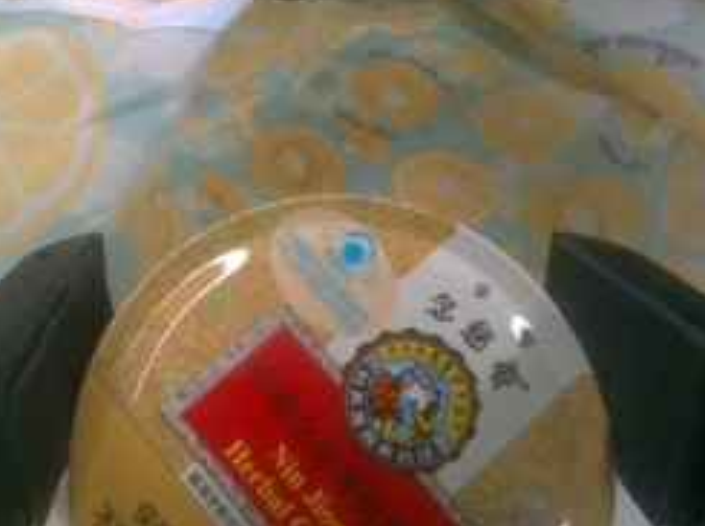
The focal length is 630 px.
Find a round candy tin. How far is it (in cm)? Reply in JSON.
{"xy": [338, 426], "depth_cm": 6.9}
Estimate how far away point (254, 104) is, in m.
0.302
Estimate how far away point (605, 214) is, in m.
0.280
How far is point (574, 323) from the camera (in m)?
0.085
